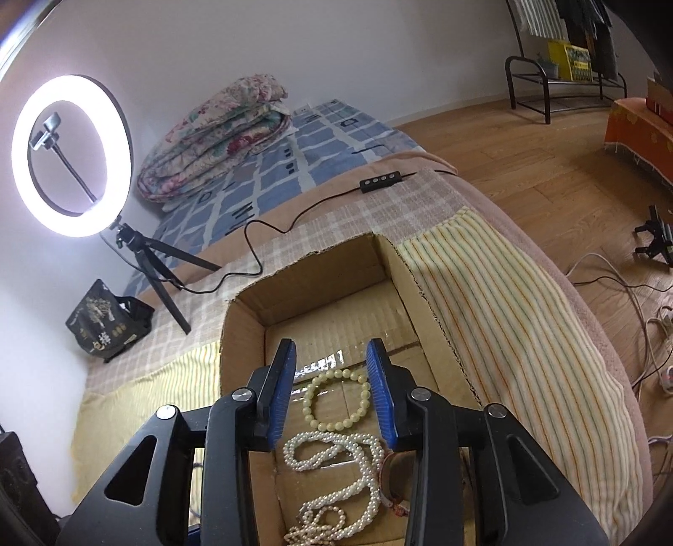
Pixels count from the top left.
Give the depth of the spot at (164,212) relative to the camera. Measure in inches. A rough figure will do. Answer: about 41in
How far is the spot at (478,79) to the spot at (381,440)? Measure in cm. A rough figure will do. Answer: about 194cm
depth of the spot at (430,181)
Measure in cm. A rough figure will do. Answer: about 34cm
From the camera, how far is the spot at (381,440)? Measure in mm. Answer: about 167mm
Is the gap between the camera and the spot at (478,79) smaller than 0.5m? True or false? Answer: false
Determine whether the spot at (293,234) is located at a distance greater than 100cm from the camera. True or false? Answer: false
